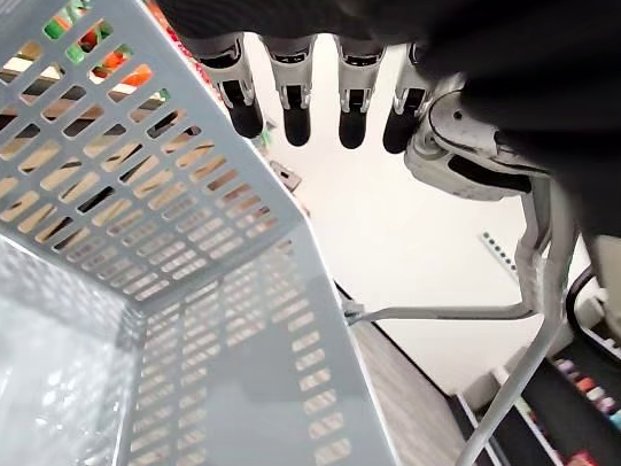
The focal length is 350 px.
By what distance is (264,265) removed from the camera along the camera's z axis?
1.089 feet

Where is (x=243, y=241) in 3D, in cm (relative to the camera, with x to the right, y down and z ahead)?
(-6.5, 0.8, 34.8)

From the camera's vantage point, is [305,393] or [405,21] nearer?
[405,21]

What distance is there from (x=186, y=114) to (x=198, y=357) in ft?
0.652

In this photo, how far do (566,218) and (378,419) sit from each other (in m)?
0.148

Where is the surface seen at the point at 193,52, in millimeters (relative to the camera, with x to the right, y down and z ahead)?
(-32, -50, 99)

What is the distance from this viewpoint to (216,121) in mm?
279

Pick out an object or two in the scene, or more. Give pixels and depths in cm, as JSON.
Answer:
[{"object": "basket wall", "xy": [130, 206], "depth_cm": 30.5}]

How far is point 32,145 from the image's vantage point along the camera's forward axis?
10.09 inches

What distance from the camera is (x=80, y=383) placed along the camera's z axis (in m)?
0.285

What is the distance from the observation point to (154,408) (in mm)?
293

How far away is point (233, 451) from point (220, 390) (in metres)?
0.046

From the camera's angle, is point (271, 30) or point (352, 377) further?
point (352, 377)

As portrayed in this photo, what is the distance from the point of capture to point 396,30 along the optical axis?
8.8 cm

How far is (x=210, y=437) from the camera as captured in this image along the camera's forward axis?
25.4 cm

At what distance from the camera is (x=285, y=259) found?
321 mm

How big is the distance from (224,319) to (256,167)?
0.138m
